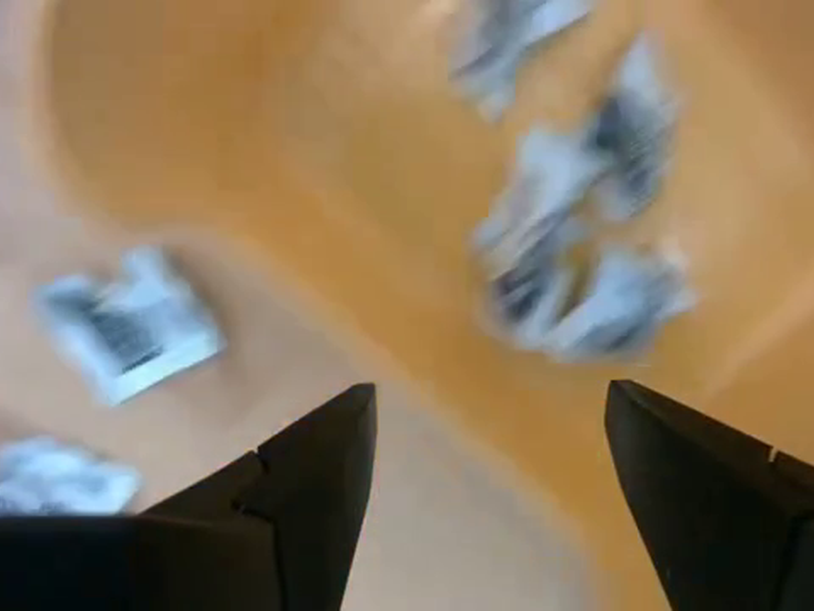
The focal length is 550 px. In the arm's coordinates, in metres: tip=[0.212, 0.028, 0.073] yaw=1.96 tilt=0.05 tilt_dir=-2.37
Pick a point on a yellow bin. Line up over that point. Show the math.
Yellow bin: at (258, 119)
Going straight down, the gripper lands at: (474, 290)
Gap right in the image ≈ -0.068 m
Gap up in the image ≈ 0.054 m
Image right, in the arm's axes = (cos(yaw), sin(yaw)) = (cos(1.96), sin(1.96)) = (-0.379, 0.925)
Image up, in the arm's axes = (-sin(yaw), cos(yaw)) = (-0.925, -0.379)
Move = gap right · image right + gap up · image up = -0.068 · (-0.379, 0.925) + 0.054 · (-0.925, -0.379) = (-0.024, -0.083) m
Goal = tip + move = (0.212, 0.028) + (-0.024, -0.083) = (0.188, -0.055) m
Length of the move = √((-0.024)² + (-0.083)²) = 0.086 m
Already lined up (within 0.02 m)? 0.086 ≥ 0.02, so no
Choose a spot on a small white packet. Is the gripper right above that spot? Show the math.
Small white packet: at (131, 325)
Going straight down, the gripper lands at: (474, 290)
Gap right in the image ≈ -0.116 m
Gap up in the image ≈ -0.012 m
Image right, in the arm's axes = (cos(yaw), sin(yaw)) = (cos(1.96), sin(1.96)) = (-0.379, 0.925)
Image up, in the arm's axes = (-sin(yaw), cos(yaw)) = (-0.925, -0.379)
Move = gap right · image right + gap up · image up = -0.116 · (-0.379, 0.925) + (-0.012) · (-0.925, -0.379) = (0.055, -0.103) m
Goal = tip + move = (0.212, 0.028) + (0.055, -0.103) = (0.267, -0.075) m
Length of the move = √(0.055² + (-0.103)²) = 0.117 m
Lined up (within 0.02 m)? 0.117 ≥ 0.02, so no
